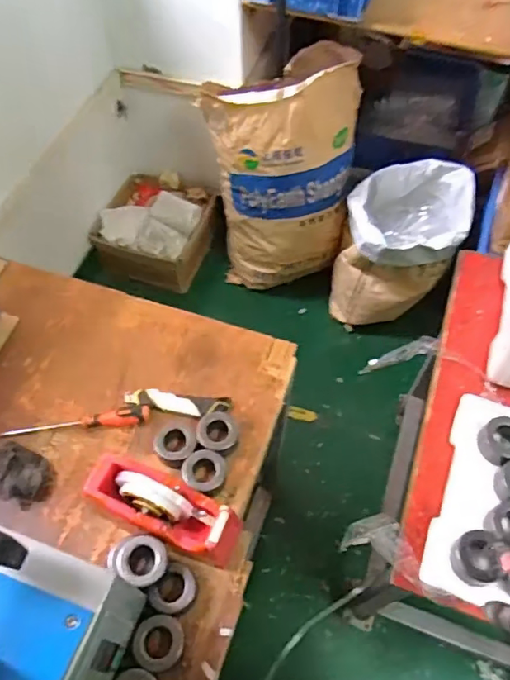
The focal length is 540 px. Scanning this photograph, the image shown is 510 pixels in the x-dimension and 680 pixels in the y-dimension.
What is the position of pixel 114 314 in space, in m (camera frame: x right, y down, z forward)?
(-0.244, -0.044, 0.932)

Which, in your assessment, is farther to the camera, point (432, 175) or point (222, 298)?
point (222, 298)

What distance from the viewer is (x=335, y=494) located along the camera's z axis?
1400 millimetres

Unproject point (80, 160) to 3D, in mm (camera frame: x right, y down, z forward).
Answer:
(-487, -500, 1507)

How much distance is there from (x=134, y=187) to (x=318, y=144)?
68.2 centimetres

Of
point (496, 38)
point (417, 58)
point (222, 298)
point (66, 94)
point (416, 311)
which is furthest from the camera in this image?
point (417, 58)

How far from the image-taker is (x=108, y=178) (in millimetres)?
1638

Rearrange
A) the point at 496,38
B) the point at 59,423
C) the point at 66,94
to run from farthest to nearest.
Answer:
the point at 66,94
the point at 496,38
the point at 59,423

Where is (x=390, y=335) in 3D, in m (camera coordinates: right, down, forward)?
(0.417, -0.015, 1.644)

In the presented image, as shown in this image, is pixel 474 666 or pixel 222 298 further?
pixel 222 298

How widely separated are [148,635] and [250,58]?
52.47 inches

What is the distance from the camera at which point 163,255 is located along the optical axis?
1.572 m

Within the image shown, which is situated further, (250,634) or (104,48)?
(104,48)

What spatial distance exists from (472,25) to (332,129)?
1.220ft

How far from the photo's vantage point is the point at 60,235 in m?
1.507

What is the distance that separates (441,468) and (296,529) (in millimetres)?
700

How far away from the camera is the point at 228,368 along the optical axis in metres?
0.867

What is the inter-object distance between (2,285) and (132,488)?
0.489 m

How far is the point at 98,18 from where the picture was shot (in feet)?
4.591

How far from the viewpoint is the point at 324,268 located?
1672 millimetres

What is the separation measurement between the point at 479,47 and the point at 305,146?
0.435m

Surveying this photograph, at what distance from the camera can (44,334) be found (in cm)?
90.6

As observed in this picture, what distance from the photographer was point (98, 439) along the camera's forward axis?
0.815 meters
